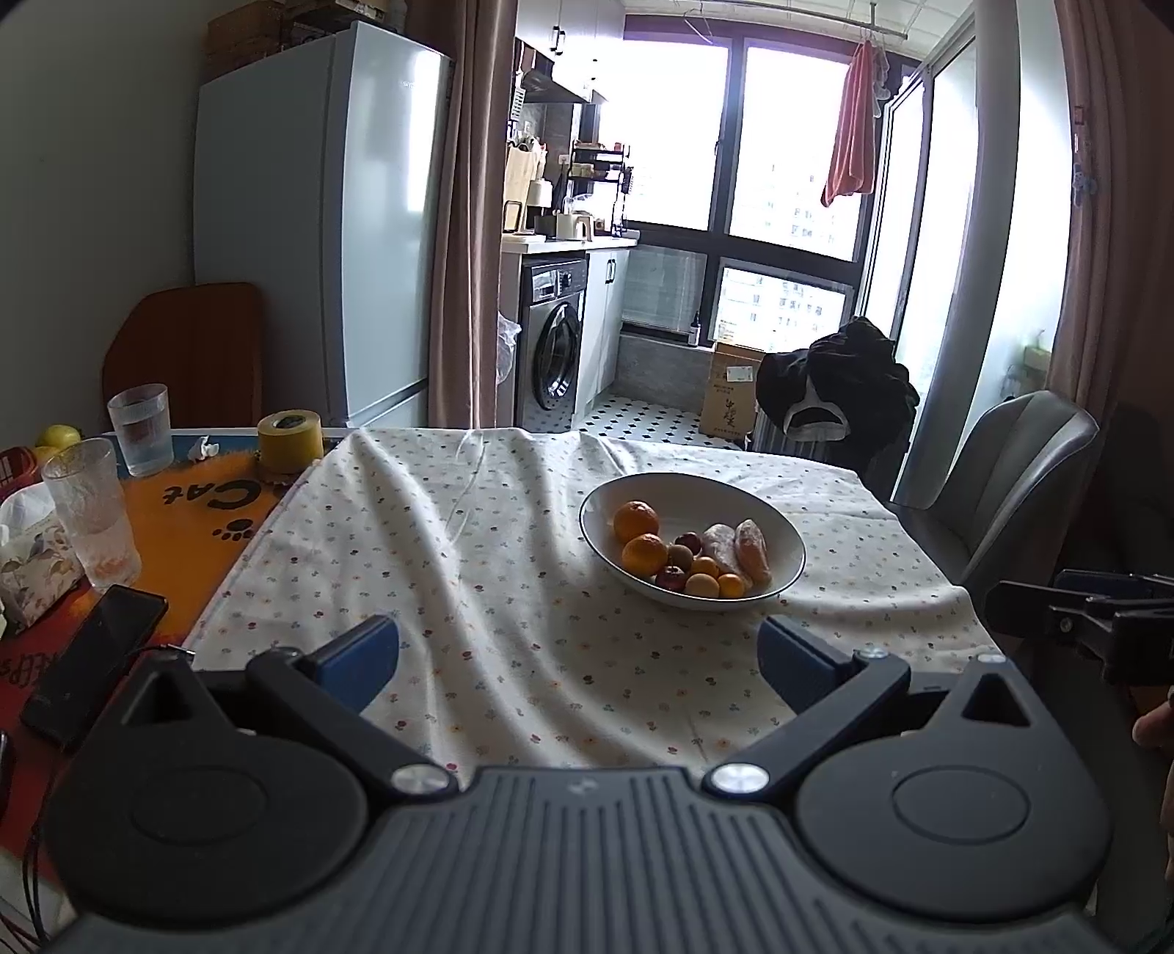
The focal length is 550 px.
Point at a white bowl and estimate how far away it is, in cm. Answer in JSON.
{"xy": [687, 501], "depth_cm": 55.4}
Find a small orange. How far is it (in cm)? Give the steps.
Position in the image: (646, 555)
Edge pixels: (628, 572), (660, 540)
Size in the image = √((660 − 628)² + (572 − 540)²) = 45 px
Real size ≈ 3.7 cm
Depth = focal length × real size / size in the image = 550 × 3.7 / 45 = 45.2 cm
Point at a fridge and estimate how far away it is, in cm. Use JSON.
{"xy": [315, 183], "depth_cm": 87.1}
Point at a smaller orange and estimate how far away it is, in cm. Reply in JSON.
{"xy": [731, 584], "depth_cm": 43.4}
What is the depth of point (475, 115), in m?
1.12
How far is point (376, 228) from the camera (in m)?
1.01
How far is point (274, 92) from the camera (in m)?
0.79
